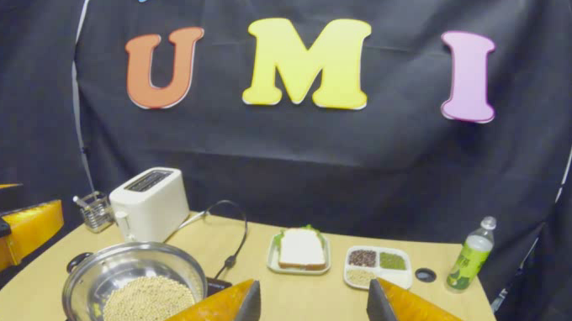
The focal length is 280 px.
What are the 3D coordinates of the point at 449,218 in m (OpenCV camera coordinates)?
(0.539, 0.210, 0.753)

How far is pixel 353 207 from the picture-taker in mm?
812

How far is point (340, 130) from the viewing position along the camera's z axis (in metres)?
0.755

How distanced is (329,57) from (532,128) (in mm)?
698

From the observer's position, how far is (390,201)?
781mm

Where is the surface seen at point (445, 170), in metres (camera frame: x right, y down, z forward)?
(0.480, 0.026, 0.712)

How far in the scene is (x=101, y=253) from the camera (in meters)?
0.425

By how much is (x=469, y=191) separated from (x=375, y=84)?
1.595ft

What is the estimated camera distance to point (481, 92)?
0.613 meters

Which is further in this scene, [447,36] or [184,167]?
[184,167]

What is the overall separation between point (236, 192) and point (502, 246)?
3.339 feet

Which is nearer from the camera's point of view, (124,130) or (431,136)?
(431,136)

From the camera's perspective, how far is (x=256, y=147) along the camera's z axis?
81.5cm

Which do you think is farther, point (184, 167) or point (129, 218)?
point (184, 167)

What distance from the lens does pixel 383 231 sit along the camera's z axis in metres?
0.818

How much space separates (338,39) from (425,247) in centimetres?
71.4

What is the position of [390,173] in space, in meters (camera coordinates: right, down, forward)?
(0.310, 0.041, 0.755)

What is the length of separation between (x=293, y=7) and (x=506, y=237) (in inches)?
45.63

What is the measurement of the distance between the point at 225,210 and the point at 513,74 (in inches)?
41.78

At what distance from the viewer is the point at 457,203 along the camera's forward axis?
73.2cm

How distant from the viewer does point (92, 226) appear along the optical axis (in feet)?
1.977
